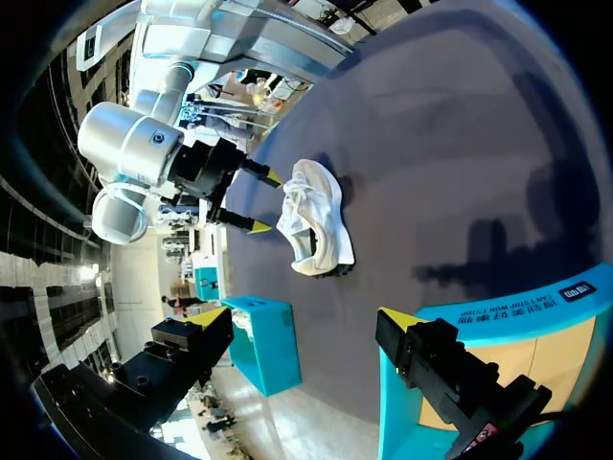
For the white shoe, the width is 13.8 cm.
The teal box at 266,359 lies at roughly 50.7 cm from the camera.
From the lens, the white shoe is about 38.0 cm away.
